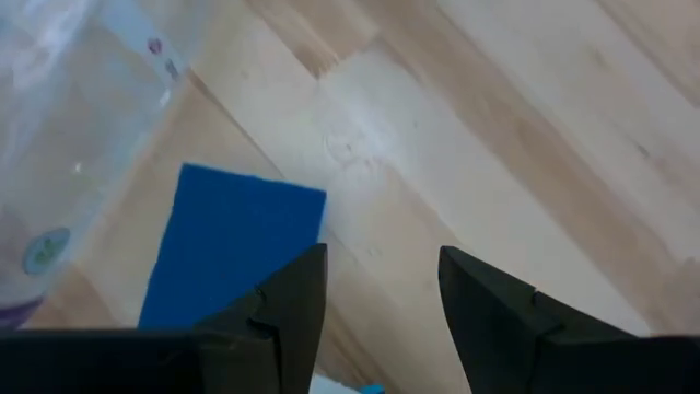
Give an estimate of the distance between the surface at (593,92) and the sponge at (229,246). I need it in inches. 8.1 inches
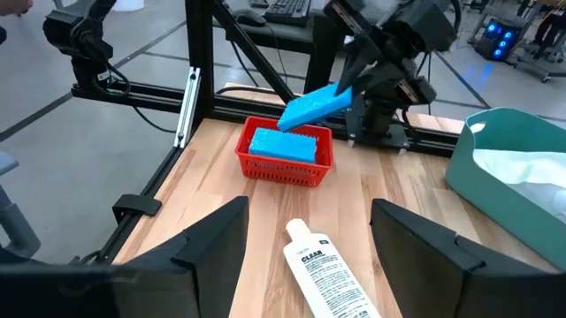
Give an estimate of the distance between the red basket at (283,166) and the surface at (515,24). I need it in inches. 204.3 inches
